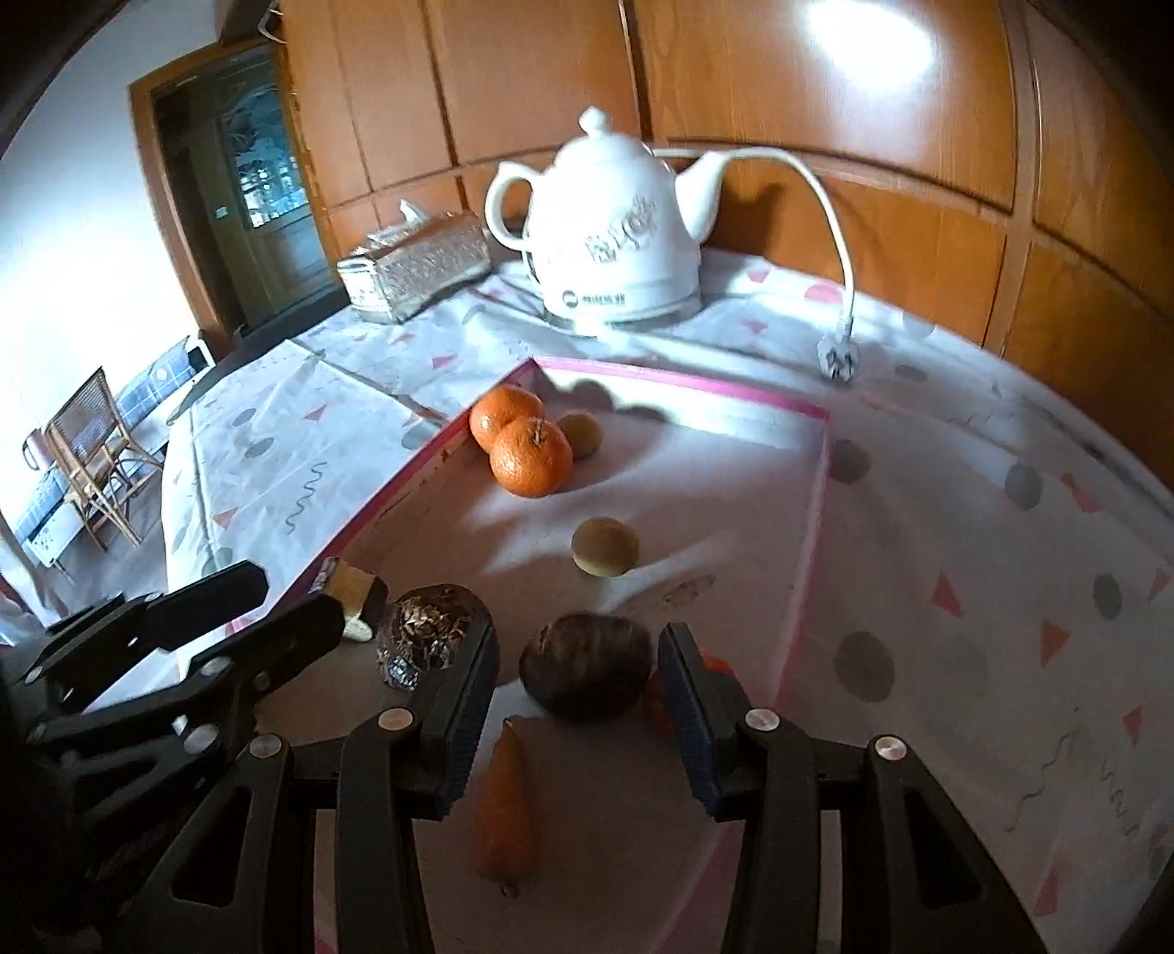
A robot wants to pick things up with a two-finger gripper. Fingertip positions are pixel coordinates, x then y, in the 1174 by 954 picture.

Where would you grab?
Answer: [[528, 557], [689, 560]]

